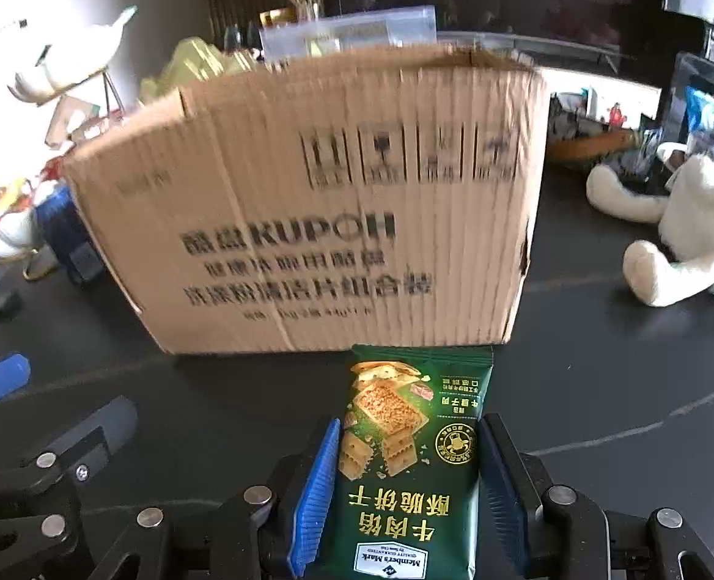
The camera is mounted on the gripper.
- Which would the camera see as farther away: the brown cardboard box seen at x=312, y=219 or the spot at x=138, y=60?
1: the spot at x=138, y=60 2: the brown cardboard box seen at x=312, y=219
- 1
- the green foil cracker packet seen at x=410, y=470 further than 6cm from cam
1: Yes 2: No
- 1
- Let me know the depth of the spot at x=258, y=291.
1: 19.1cm 2: 9.1cm
- 1
- How far back from the lens is the spot at x=147, y=241?
1: 17.2cm 2: 24.8cm 3: 11.9cm 4: 35.9cm
- 1
- Camera distance of the spot at x=595, y=73?
1: 97.1cm 2: 199.5cm
- 1
- Looking at this photo, would you say the spot at x=219, y=334 is nearer to the camera than the spot at x=362, y=443?
1: No 2: Yes
- 1
- How far away from the viewer does the spot at x=614, y=451 sit?
1: 9.3cm 2: 5.7cm 3: 3.5cm 4: 15.0cm
- 4
- How far off is the green foil cracker packet seen at x=410, y=470 from the spot at x=595, y=73?
1: 218.6cm 2: 144.6cm
- 2
